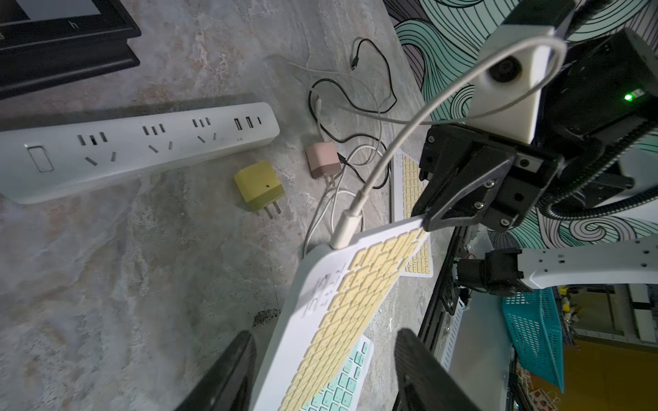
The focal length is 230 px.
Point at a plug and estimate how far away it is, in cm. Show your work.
Position in the image: (257, 180)
Edge pixels: (244, 199), (280, 182)
Size in pixels = √((280 - 244)² + (199 - 182)²) = 40 px
Actual size ≈ 4.5 cm
Distance from the camera = focal length · actual size / size in pixels = 230 · 4.5 / 40 = 25.9 cm
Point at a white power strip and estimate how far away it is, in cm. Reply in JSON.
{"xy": [58, 160], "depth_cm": 16.5}
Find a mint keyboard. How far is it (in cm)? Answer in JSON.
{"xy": [337, 397], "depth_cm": 31.1}
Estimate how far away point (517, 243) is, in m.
0.77
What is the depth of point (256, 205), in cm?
26.3
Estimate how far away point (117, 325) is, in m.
0.19
